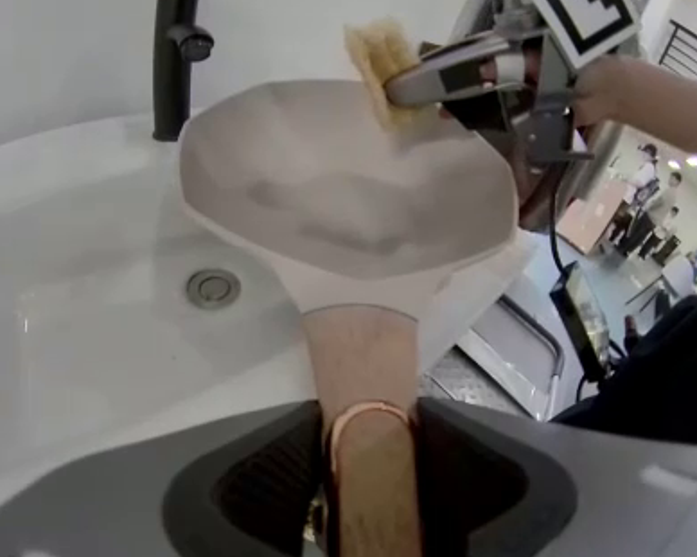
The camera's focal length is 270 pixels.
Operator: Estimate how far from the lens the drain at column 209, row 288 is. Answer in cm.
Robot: about 29.0 cm
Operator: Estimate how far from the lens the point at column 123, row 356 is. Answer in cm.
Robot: about 20.9 cm
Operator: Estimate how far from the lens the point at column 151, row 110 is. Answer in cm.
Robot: about 28.0 cm
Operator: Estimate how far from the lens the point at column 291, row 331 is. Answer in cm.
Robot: about 28.2 cm
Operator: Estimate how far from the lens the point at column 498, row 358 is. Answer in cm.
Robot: about 89.1 cm
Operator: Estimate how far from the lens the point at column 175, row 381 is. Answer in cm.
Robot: about 21.2 cm
